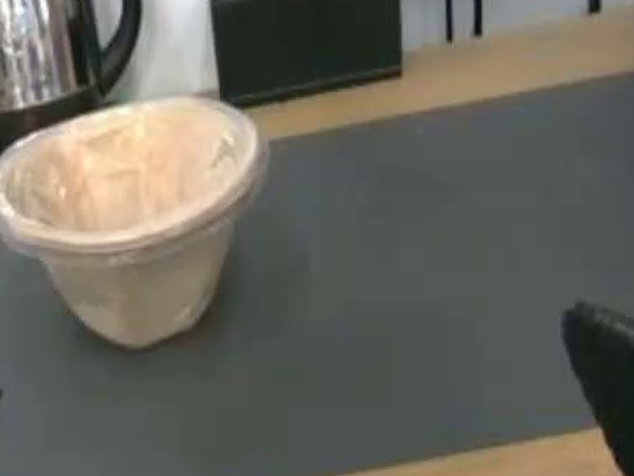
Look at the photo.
Is it more than 280 millimetres from the camera to the point at (x=320, y=204)?
Yes.

depth from camera for the point at (x=33, y=368)
About 344 millimetres.

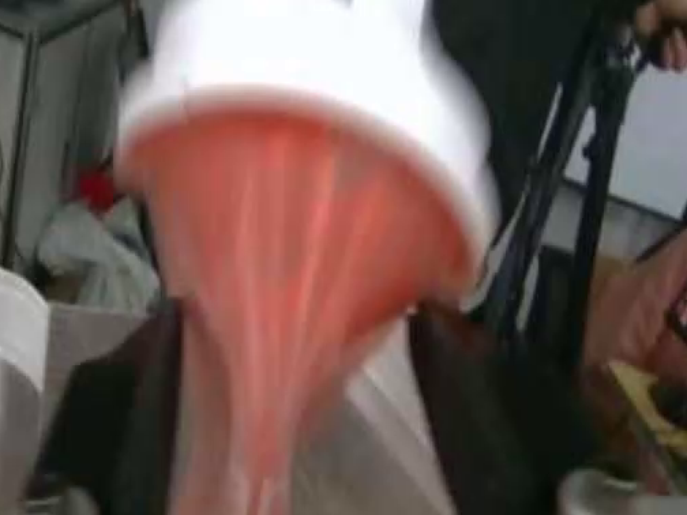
Is it more than 700 millimetres from the camera to the point at (x=33, y=56)?
Yes.

depth from camera for the point at (x=633, y=185)
About 3155 millimetres.

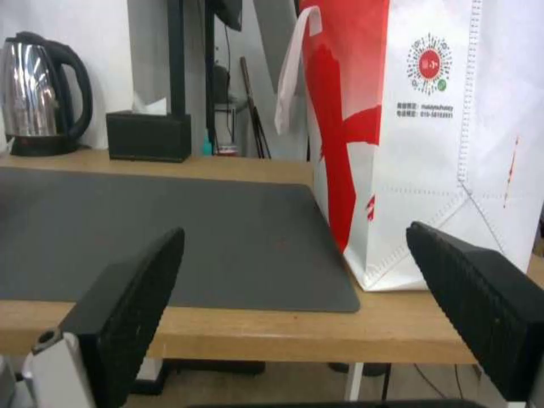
Is it more than 500 millimetres from the camera to the takeout bag at (x=431, y=142)?
No.

depth from camera for the point at (x=255, y=114)
About 2776 millimetres.

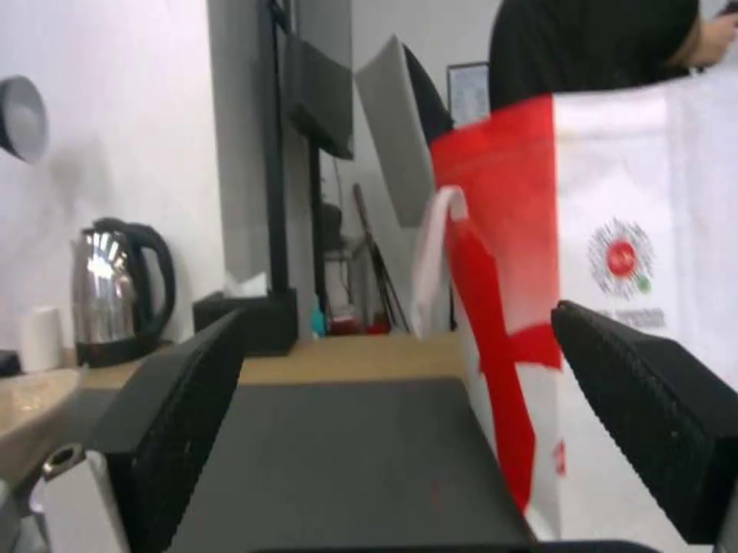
Is it more than 300 millimetres from the camera to the point at (x=443, y=415)?
Yes.

depth from camera for the point at (x=258, y=90)
About 1050 millimetres.

